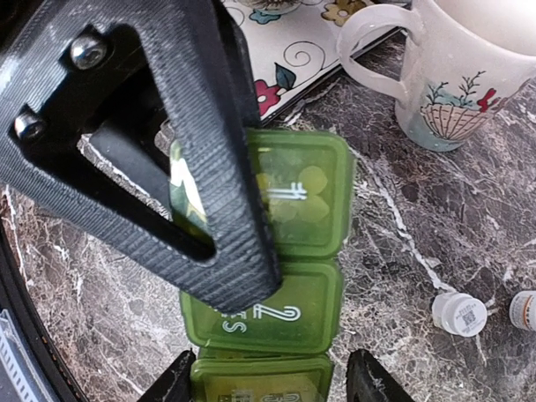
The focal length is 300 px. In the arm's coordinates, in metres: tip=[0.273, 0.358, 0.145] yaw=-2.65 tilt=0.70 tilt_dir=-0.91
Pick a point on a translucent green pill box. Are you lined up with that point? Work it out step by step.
Translucent green pill box: pixel (257, 390)
Spot straight below the gripper: (274, 365)
Error right in the picture: about -0.002 m
Error up in the picture: about -0.004 m
Picture right, in the arm's axes = (cos(yaw), sin(yaw)) = (cos(-2.65), sin(-2.65)) = (-0.882, -0.472)
Picture up, in the arm's axes = (-sin(yaw), cos(yaw)) = (0.472, -0.882)
Move = error right * picture right + error up * picture up = -0.002 * (-0.882, -0.472) + (-0.004) * (0.472, -0.882) = (0.000, 0.004) m
Goal = tip + move = (0.273, 0.358) + (0.000, 0.004) = (0.273, 0.362) m
Length of the move = sqrt(0.000^2 + 0.004^2) = 0.004 m
Lined up (within 0.02 m)? 0.004 < 0.02, so yes
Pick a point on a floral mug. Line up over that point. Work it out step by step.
Floral mug: pixel (474, 52)
Spot straight below the gripper: (274, 365)
Error right in the picture: about 0.099 m
Error up in the picture: about 0.130 m
Picture right, in the arm's axes = (cos(yaw), sin(yaw)) = (cos(-2.65), sin(-2.65)) = (-0.882, -0.472)
Picture up, in the arm's axes = (-sin(yaw), cos(yaw)) = (0.472, -0.882)
Move = error right * picture right + error up * picture up = 0.099 * (-0.882, -0.472) + 0.130 * (0.472, -0.882) = (-0.026, -0.161) m
Goal = tip + move = (0.273, 0.358) + (-0.026, -0.161) = (0.247, 0.197) m
Length of the move = sqrt((-0.026)^2 + (-0.161)^2) = 0.163 m
Already lined up (within 0.02 m)? 0.163 >= 0.02, so no
